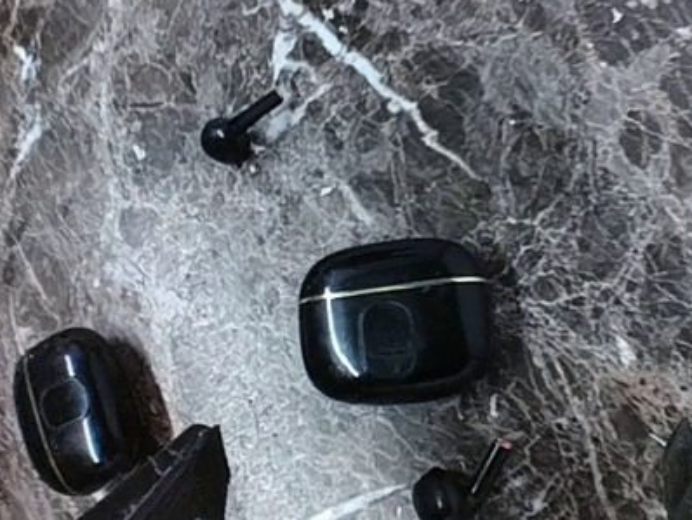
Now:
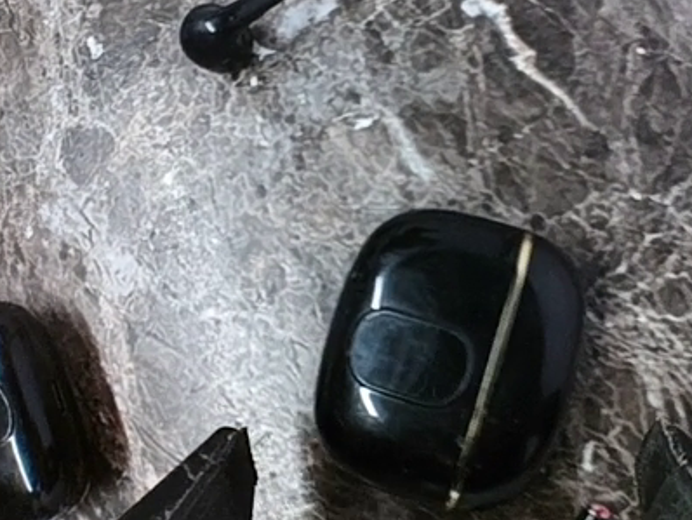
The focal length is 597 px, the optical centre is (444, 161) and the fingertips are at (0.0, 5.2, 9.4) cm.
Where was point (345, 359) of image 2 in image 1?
[319, 347]
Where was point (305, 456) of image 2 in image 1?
[296, 419]
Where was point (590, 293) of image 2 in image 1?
[484, 289]
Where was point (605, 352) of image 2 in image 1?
[498, 329]
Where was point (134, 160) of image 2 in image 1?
[173, 227]
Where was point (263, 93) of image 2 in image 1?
[259, 176]
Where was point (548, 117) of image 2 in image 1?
[448, 175]
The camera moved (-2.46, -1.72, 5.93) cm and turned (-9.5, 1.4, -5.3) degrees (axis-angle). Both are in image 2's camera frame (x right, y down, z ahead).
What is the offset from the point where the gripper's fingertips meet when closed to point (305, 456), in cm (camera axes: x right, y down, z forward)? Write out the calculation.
Match in image 1: (296, 419)
Lens distortion: significant, but it mostly cancels in the depth
Without the rotation = (296, 419) rotated by (9.5, -1.4, 5.3) degrees = (271, 295)
Shift in y = 295 - 456 = -161 px
Pixels from centre = 295 - 161 = 134 px
Depth = (focal length × move down - pixels from centre × move ahead) / shift = (597 × (-1.72) - 134 × 5.93) / (-161) = (-1026.84 - 794.62) / (-161) = -1821.46 / (-161) = 11.3 cm
Right of the camera ≈ -2.9 cm
Down from the camera ≈ 6.2 cm
Offset = (right, down, depth) - fingertips = (-2.9, 6.2, 11.3) - (0.0, 5.2, 9.4) = (-2.9, 1.0, 1.9) cm
Would closing now pinch that exact spot? maybe
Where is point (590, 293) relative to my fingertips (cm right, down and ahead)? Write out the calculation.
Match in image 1: (484, 289)
Lens distortion: small
Without the rotation = (484, 289) rotated by (9.5, -1.4, 5.3) degrees = (461, 191)
Shift in x = 461 - 590 = -129 px
Pixels from centre = 461 - 444 = 17 px
Depth = (focal length × move right - pixels from centre × move ahead) / shift = (597 × (-2.46) - 17 × 5.93) / (-129) = (-1468.62 - 100.81) / (-129) = -1569.43 / (-129) = 12.2 cm
Right of the camera ≈ 3.1 cm
Down from the camera ≈ 2.8 cm
Offset = (right, down, depth) - fingertips = (3.1, 2.8, 12.2) - (0.0, 5.2, 9.4) = (3.1, -2.4, 2.8) cm
Would closing now pinch that exact spot? no
